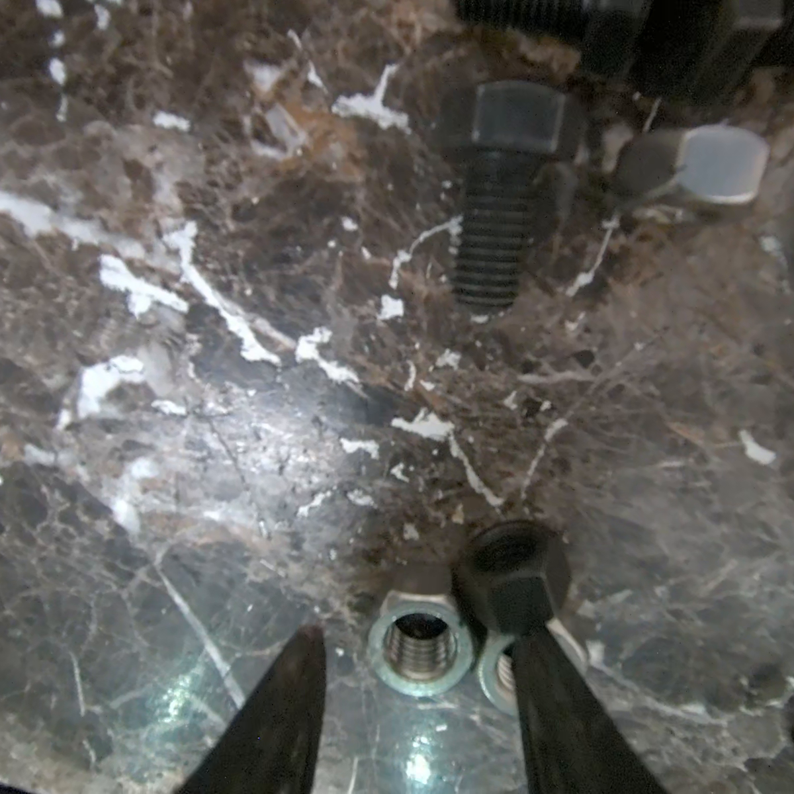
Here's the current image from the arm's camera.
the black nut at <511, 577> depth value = 9cm
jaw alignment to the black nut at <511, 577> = right: 2cm, then up: 2cm
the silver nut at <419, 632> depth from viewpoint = 11cm
